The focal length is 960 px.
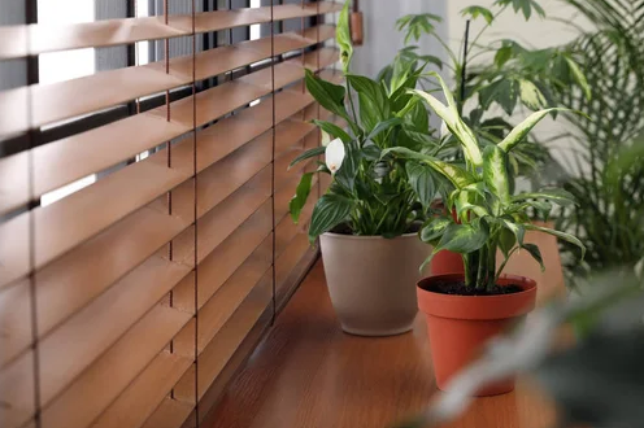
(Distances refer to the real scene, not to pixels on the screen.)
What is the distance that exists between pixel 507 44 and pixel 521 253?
17.3 inches

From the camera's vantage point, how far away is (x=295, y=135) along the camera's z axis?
1.79 m

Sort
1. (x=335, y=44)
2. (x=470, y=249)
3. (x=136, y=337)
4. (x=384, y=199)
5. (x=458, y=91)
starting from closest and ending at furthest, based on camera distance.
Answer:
(x=136, y=337) → (x=470, y=249) → (x=384, y=199) → (x=458, y=91) → (x=335, y=44)

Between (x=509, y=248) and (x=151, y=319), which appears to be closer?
(x=151, y=319)

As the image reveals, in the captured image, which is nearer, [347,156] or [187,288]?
[187,288]

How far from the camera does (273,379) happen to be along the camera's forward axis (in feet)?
4.49

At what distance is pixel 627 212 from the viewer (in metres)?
2.75

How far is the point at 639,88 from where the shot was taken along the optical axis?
2.72m

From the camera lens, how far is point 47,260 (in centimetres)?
68

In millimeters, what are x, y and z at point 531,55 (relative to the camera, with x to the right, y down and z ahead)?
(440, -334, 2011)

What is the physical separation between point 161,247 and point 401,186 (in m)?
0.57

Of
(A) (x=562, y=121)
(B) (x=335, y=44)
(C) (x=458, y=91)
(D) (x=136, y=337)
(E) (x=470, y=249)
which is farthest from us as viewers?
(A) (x=562, y=121)

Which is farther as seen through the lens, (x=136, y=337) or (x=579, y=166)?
(x=579, y=166)

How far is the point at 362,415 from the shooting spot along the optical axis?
1.23 m

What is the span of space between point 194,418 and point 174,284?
0.68 feet

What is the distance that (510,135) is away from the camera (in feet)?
4.09

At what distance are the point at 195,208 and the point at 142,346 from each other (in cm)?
18

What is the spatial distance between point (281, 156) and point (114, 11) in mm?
636

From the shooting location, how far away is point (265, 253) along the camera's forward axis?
1558mm

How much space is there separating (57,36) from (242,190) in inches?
30.6

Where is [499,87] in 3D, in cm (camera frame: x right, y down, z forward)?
(34, -24, 185)

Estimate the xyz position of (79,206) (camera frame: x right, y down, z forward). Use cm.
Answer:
(-20, -1, 79)

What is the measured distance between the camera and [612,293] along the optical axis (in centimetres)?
28
